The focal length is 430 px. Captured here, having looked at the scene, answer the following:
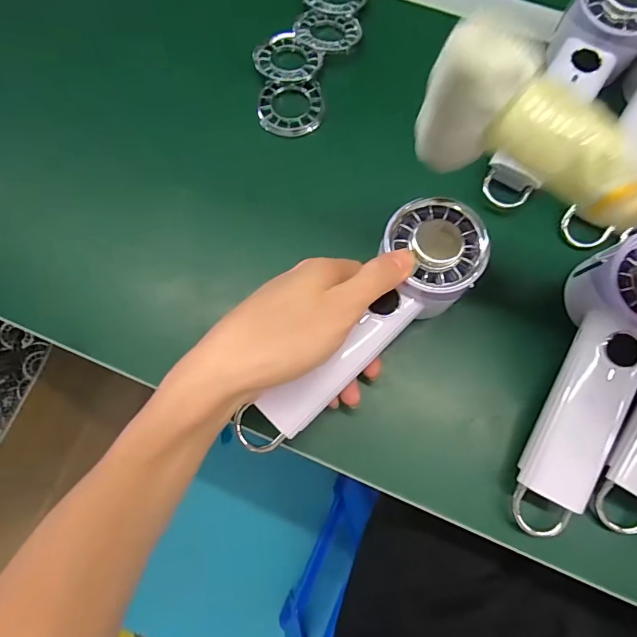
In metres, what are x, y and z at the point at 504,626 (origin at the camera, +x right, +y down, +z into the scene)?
(0.147, 0.244, 0.342)

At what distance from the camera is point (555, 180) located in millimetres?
190

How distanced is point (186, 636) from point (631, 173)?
1.121 metres

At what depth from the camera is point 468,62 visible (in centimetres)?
17.0

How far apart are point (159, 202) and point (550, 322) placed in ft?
2.214

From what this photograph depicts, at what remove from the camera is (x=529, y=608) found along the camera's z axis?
341 mm

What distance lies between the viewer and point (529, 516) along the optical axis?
26.3cm

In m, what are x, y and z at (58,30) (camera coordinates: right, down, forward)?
(-0.394, -0.436, 0.653)

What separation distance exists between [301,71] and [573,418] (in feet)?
1.084

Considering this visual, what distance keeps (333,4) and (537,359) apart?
342mm

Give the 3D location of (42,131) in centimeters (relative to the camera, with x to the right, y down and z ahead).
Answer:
(-41.4, -28.1, 64.7)

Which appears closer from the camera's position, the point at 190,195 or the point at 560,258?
the point at 560,258

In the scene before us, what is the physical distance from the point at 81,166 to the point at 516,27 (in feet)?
2.073

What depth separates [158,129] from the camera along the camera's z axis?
0.742 m

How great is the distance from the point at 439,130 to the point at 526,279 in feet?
0.509

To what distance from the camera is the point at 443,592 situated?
0.360 meters

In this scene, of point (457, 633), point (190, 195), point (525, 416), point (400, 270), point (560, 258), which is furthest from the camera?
point (190, 195)

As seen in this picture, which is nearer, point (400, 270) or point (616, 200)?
point (616, 200)

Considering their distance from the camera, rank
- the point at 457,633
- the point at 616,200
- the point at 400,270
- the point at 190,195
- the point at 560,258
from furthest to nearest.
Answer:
the point at 190,195
the point at 457,633
the point at 560,258
the point at 400,270
the point at 616,200

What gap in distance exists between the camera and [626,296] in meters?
0.258

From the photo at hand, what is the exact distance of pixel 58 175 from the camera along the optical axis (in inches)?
26.25

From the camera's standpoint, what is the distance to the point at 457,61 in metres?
0.172
